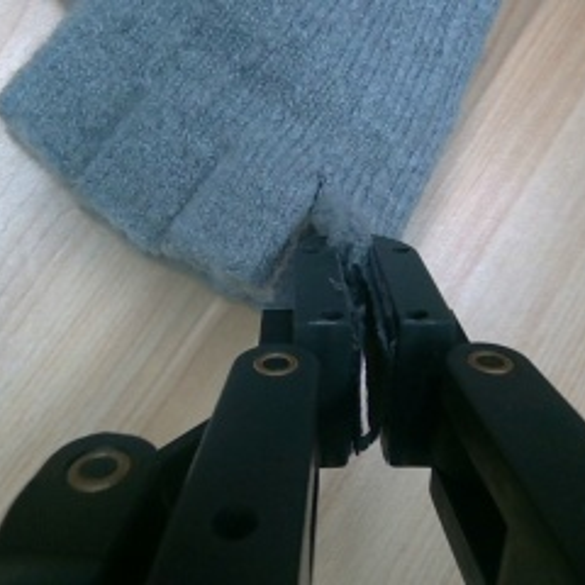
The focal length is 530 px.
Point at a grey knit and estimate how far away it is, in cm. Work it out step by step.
Position in the image: (240, 120)
Endpoints: (30, 149), (437, 149)
Size in the image = 437 - 30 = 407 px
Real size ≈ 9.7 cm
Depth = focal length * real size / size in the image = 530 * 9.7 / 407 = 12.6 cm
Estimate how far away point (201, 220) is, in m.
0.110
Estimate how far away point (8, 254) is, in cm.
13.1
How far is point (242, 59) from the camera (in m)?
0.123
